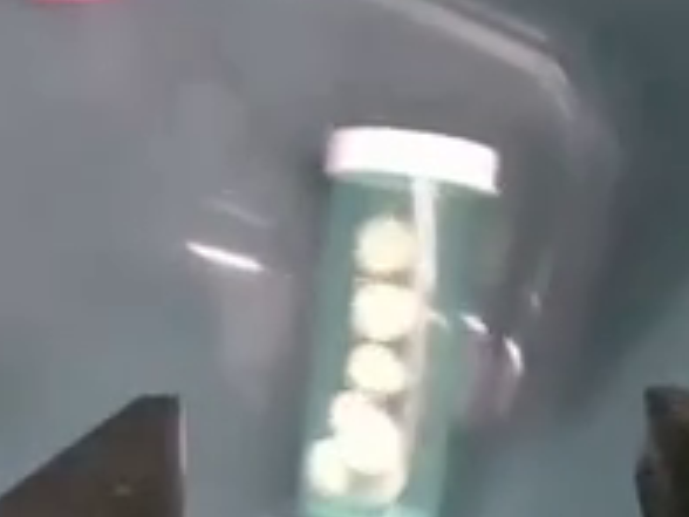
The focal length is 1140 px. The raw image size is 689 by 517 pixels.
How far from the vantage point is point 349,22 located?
20.0cm

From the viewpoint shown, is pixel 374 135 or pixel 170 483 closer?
pixel 170 483

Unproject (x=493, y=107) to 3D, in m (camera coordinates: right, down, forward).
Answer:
(0.026, -0.026, 0.201)

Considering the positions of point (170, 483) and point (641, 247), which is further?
point (641, 247)

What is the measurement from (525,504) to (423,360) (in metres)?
0.029

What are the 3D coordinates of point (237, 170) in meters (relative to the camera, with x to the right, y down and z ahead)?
(-0.018, -0.015, 0.195)

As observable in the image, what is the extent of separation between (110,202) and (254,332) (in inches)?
1.27

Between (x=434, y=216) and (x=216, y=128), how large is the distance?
40 mm

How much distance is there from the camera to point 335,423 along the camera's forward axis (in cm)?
18.7

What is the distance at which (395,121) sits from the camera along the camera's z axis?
0.199 metres

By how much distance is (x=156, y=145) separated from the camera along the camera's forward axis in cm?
19.3

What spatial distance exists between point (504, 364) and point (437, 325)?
0.047ft

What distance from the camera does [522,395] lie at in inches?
7.64

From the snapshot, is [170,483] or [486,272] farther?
[486,272]

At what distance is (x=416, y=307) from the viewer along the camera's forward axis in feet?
0.611

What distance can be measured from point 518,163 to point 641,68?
0.026 meters

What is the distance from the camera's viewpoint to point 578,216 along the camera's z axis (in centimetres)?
20.0

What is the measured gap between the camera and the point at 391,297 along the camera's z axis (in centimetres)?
18.6

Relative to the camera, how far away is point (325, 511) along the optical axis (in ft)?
0.612

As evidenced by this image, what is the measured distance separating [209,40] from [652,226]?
8.1 cm

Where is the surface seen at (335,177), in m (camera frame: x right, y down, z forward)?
(-0.002, -0.014, 0.194)
